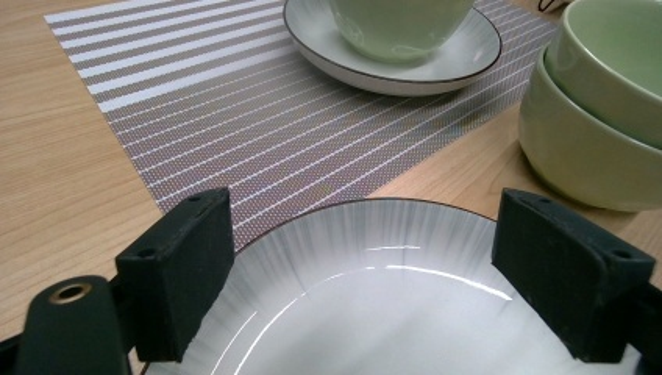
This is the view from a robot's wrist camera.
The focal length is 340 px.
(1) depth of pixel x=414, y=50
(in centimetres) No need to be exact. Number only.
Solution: 25
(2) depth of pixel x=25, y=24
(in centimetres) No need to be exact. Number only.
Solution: 28
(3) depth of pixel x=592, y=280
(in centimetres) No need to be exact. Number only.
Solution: 6
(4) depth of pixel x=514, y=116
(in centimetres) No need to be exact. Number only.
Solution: 27
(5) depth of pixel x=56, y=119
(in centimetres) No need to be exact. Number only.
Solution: 21
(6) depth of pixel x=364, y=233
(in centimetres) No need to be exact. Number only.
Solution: 15
